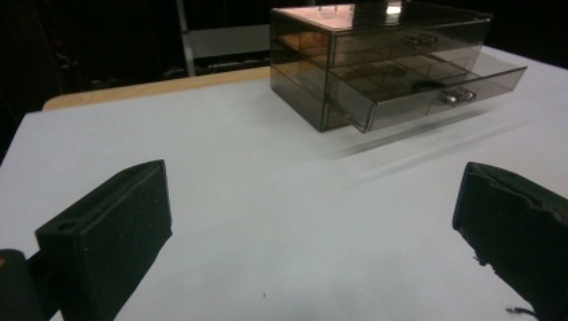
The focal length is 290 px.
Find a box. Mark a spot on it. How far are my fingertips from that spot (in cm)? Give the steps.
Where the fingertips would meet: at (308, 180), depth: about 11.4 cm
Box: at (379, 63), depth: about 30.7 cm
Forward = object depth - fingertip depth = 30.7 - 11.4 = 19.3 cm
Right of the fingertips: about 9.2 cm
Down from the fingertips: about -11.1 cm
Distance = sqrt(forward^2 + right^2 + down^2) = sqrt(19.3^2 + 9.2^2 + (-11.1)^2) = 24.1 cm
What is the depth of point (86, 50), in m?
1.50
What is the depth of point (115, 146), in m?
0.30
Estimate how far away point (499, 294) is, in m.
0.18
